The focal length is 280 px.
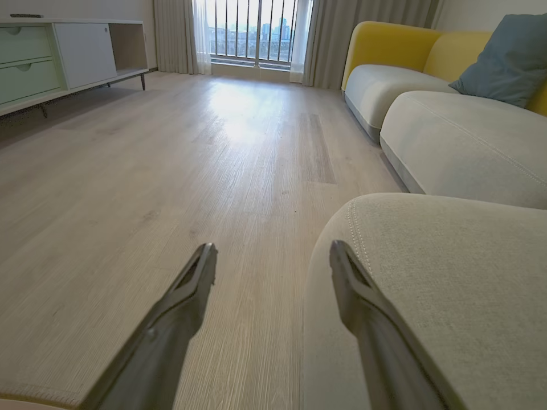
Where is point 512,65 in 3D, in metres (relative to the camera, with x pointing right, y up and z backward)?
(1.071, 0.628, -1.237)

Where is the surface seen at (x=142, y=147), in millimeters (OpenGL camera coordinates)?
(-630, 275, -1349)

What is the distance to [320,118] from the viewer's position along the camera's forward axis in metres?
2.09

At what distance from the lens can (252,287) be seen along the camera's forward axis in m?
0.69

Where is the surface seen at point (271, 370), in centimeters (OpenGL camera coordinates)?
(-0.4, -30.7, -52.0)

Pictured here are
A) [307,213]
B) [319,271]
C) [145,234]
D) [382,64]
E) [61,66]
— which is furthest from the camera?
[382,64]

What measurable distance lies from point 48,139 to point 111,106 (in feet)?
2.11

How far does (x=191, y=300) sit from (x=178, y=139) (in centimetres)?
152.1

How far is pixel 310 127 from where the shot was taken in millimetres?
1863

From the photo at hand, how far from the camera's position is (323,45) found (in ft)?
10.33

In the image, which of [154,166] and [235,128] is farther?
[235,128]

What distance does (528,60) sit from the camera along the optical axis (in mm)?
1189

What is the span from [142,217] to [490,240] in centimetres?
87.1

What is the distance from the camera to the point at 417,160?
3.458ft

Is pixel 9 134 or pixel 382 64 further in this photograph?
pixel 382 64

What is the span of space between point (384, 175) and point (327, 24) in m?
2.53

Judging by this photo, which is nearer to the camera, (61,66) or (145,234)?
(145,234)

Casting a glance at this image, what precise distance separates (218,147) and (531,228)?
1305 millimetres

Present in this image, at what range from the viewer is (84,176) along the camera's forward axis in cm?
107.8

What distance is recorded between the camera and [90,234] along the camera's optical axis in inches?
31.23

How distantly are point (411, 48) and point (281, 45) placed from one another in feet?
5.07

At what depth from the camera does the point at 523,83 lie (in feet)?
3.90

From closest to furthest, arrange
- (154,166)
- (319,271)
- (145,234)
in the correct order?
(319,271) < (145,234) < (154,166)
